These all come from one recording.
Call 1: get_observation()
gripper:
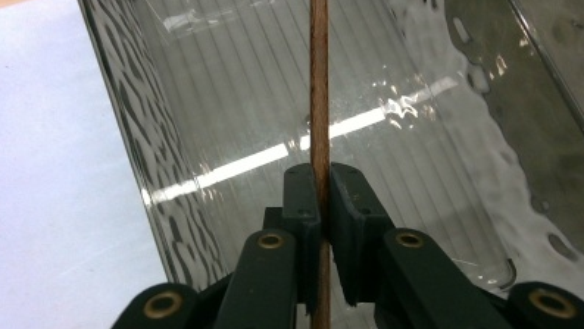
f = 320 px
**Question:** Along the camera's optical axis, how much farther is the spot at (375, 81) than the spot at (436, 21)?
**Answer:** ~31 mm

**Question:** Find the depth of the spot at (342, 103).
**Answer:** ~191 mm

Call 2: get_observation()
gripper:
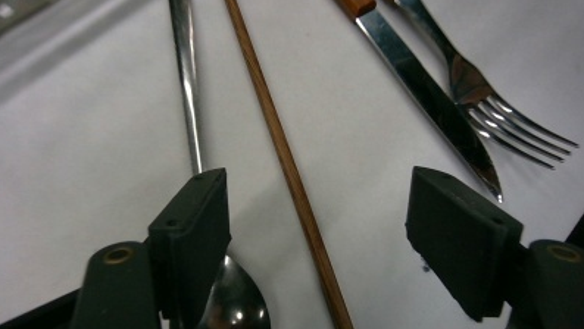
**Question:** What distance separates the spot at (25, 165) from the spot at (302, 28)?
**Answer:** ~134 mm

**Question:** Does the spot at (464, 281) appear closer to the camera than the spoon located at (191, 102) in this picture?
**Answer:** yep

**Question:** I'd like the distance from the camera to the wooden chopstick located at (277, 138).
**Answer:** ~142 mm

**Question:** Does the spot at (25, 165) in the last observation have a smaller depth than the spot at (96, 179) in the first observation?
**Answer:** yep

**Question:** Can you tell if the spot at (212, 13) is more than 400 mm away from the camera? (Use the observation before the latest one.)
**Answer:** nope

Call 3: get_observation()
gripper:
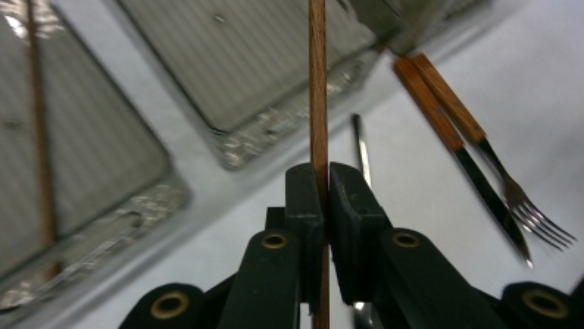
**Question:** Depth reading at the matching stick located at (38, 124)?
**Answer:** ~243 mm

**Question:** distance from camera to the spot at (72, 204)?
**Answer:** ~228 mm

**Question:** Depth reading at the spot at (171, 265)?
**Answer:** ~225 mm

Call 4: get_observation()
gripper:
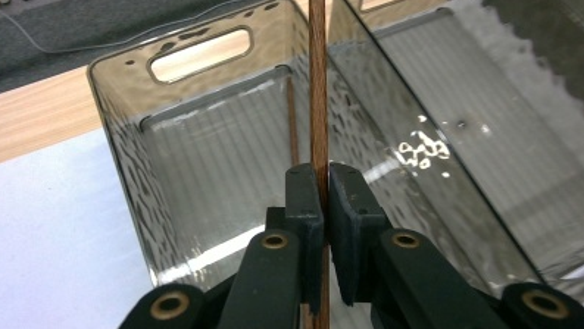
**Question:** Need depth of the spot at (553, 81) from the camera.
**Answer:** ~269 mm

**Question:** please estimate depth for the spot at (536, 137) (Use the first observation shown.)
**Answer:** ~131 mm

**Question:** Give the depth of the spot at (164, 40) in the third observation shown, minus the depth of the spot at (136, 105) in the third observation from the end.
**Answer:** 139 mm

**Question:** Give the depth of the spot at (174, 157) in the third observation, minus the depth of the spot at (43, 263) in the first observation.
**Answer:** 78 mm

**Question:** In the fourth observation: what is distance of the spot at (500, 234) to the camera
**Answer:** ~177 mm

